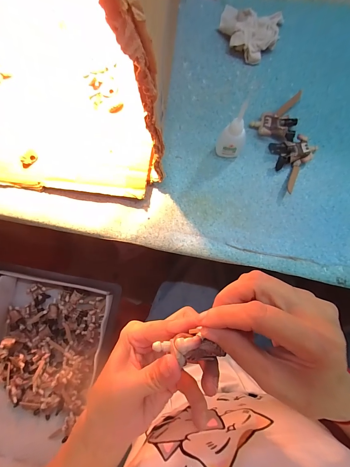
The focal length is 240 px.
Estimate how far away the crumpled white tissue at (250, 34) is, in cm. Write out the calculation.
Edges: (219, 23), (282, 23)
Actual span ≈ 9.2 cm
Apparent span = 282 - 219 = 63 px
Depth = focal length * actual span / apparent span = 240 * 9.2 / 63 = 35.0 cm
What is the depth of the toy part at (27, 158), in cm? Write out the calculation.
Edges: (21, 164), (36, 152)
Actual span ≈ 2.5 cm
Apparent span = sqrt((36 - 21)^2 + (164 - 152)^2) = 19 px
Depth = focal length * actual span / apparent span = 240 * 2.5 / 19 = 31.6 cm
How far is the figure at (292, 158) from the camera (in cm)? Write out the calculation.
Edges: (316, 146), (288, 193)
Actual span ≈ 7.2 cm
Apparent span = sqrt((316 - 288)^2 + (193 - 146)^2) = 55 px
Depth = focal length * actual span / apparent span = 240 * 7.2 / 55 = 31.4 cm
